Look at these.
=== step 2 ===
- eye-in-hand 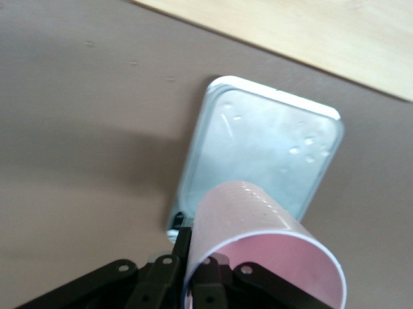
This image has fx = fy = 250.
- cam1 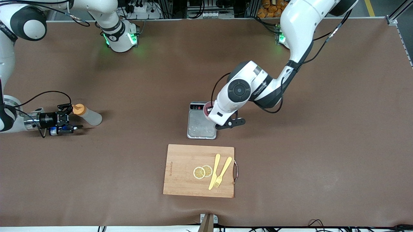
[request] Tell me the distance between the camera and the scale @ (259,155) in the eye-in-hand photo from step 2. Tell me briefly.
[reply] It's about 0.247 m away.
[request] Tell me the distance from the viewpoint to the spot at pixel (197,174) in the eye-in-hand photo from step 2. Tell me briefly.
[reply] Somewhere near 0.253 m.
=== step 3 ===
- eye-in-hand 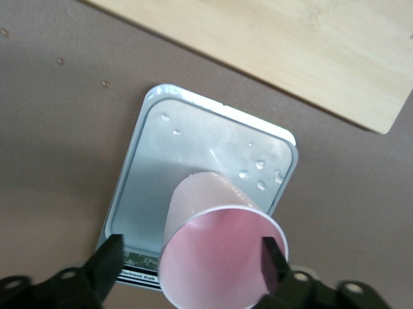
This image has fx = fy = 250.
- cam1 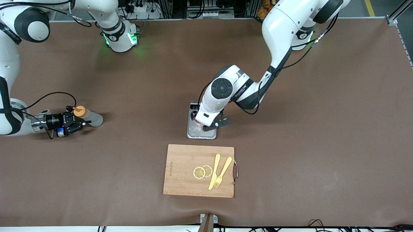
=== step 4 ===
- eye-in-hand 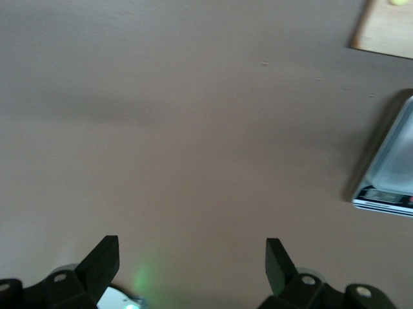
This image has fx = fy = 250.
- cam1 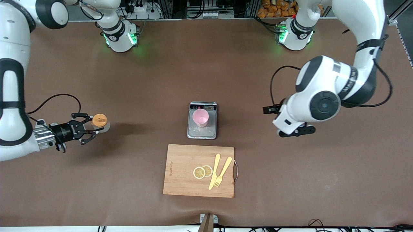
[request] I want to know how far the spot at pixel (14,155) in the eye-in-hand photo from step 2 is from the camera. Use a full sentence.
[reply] The spot at pixel (14,155) in the eye-in-hand photo from step 2 sits about 0.267 m away.
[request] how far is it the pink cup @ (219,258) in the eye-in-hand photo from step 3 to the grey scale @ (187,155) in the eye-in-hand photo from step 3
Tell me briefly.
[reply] It's about 0.085 m.
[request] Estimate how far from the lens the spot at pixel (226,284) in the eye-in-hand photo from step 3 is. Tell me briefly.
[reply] Its depth is about 0.173 m.
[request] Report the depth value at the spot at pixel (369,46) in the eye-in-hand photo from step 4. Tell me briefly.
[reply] I'd say 0.315 m.
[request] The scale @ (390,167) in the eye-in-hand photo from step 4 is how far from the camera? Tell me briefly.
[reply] Maybe 0.363 m.
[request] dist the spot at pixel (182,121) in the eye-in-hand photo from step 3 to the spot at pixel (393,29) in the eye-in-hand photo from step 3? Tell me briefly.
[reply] Looks like 0.216 m.
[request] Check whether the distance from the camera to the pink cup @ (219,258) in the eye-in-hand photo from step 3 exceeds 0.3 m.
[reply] no
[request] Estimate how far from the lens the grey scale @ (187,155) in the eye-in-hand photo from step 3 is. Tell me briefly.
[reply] I'd say 0.203 m.
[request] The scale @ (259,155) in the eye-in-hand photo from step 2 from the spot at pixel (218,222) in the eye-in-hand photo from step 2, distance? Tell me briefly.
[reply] It comes to 0.128 m.
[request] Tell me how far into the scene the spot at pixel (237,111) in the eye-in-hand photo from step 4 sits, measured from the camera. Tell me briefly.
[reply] Depth: 0.379 m.
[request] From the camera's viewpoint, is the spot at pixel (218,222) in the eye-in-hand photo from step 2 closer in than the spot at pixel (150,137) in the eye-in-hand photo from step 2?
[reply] yes
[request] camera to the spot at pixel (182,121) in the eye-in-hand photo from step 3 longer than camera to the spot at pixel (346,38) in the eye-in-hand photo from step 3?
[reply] no
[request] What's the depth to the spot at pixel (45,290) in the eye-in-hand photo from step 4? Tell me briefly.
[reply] 0.101 m or so.
